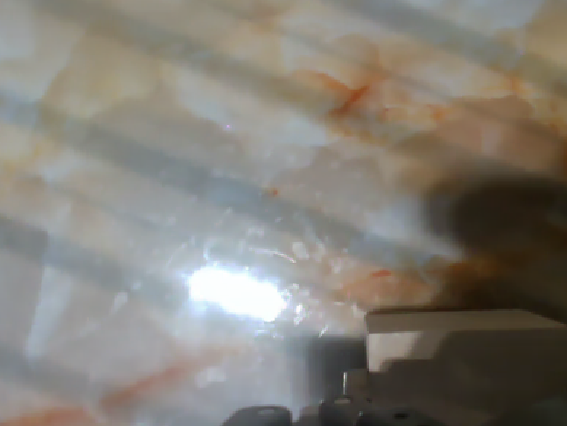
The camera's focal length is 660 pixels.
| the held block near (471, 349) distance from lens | 17.1 centimetres |
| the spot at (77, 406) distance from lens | 26.1 centimetres |
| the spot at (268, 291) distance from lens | 25.9 centimetres |
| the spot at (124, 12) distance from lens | 27.0 centimetres |
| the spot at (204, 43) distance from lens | 26.8 centimetres |
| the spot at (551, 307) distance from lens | 25.1 centimetres |
